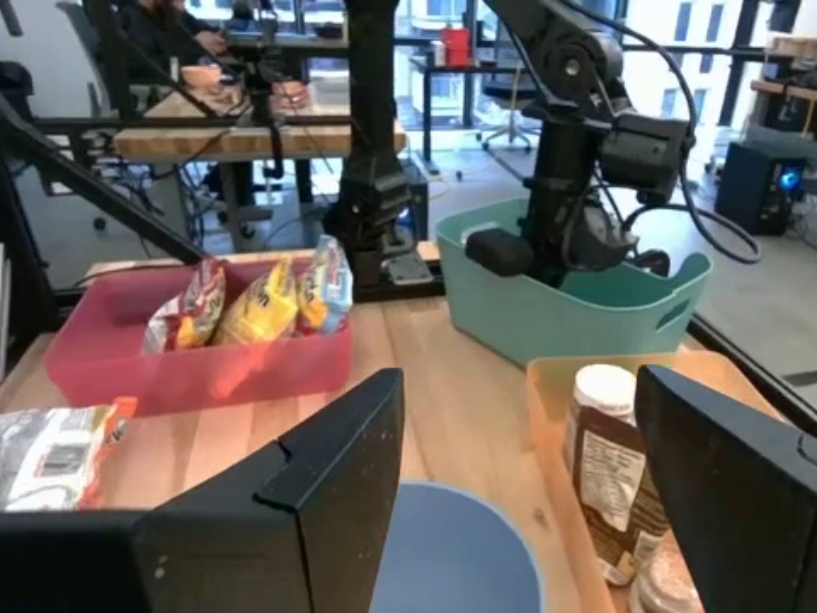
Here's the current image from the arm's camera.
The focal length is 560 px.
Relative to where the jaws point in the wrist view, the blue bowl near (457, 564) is 9 inches down.
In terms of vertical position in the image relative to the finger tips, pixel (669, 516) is further down.
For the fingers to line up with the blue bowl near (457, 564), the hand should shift 1 inch left.
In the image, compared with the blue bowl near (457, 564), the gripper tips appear higher.
